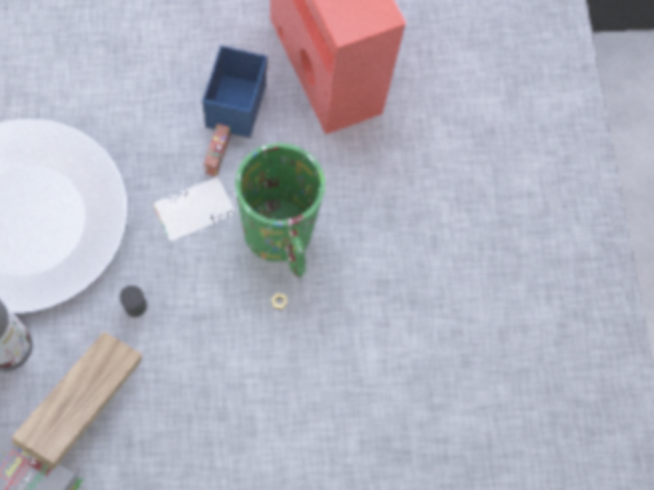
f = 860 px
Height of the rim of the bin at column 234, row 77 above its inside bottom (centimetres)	6
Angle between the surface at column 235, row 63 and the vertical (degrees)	0
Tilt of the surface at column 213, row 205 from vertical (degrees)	90
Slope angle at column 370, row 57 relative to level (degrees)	90
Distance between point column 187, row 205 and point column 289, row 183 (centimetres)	13
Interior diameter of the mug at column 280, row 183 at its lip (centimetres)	9
